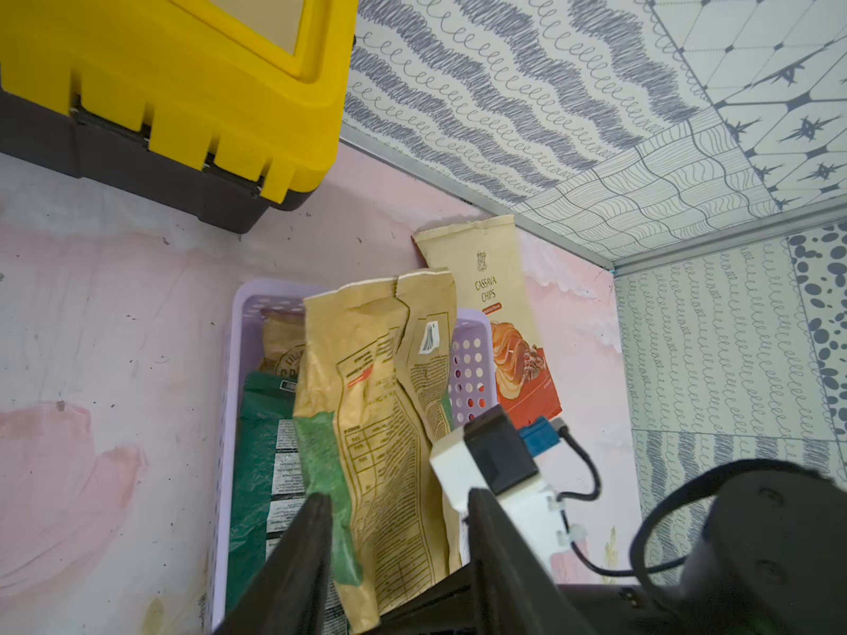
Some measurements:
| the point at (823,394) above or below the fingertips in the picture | above |
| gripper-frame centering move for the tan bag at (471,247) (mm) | right 98, then down 61 |
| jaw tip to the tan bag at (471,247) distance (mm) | 422 |
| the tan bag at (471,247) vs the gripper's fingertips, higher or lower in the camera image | higher |
